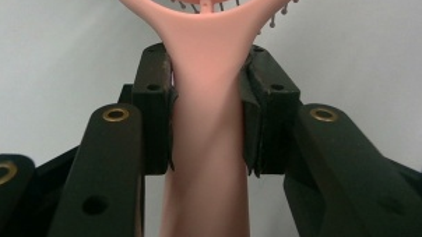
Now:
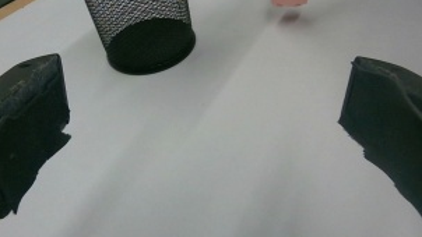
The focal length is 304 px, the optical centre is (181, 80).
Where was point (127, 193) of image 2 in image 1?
hidden
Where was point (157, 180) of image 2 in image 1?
hidden
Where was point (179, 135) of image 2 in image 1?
hidden
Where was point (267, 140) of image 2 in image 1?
hidden
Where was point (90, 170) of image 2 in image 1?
[64, 110]
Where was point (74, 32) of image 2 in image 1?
out of view
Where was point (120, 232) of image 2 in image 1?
hidden
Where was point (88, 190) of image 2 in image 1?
[62, 131]
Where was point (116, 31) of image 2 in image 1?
out of view
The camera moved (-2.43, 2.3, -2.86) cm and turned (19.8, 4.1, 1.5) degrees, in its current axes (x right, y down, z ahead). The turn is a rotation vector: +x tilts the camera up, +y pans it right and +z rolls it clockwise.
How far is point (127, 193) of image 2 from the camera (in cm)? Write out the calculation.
Match in image 1: hidden, so can't triangulate
Depth ≈ 17.1 cm
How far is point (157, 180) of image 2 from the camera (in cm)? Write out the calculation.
Match in image 1: hidden, so can't triangulate
Depth ≈ 17.5 cm
